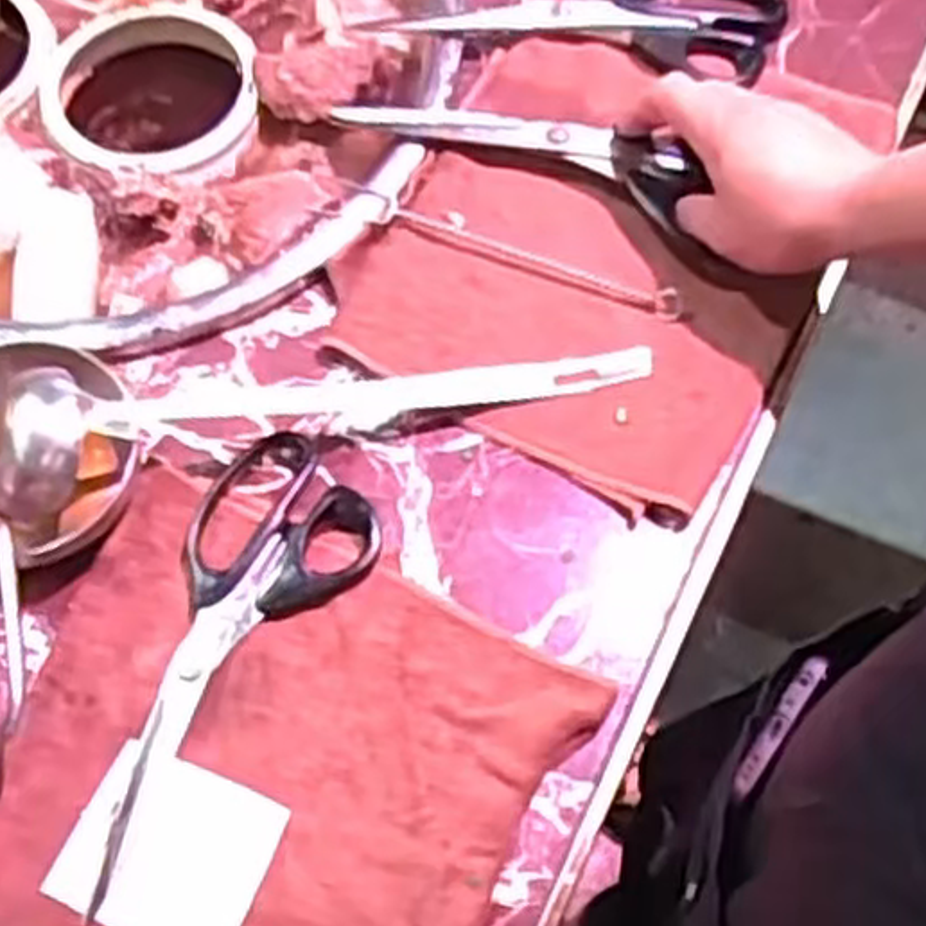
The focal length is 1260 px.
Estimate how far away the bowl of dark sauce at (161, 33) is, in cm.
73.9
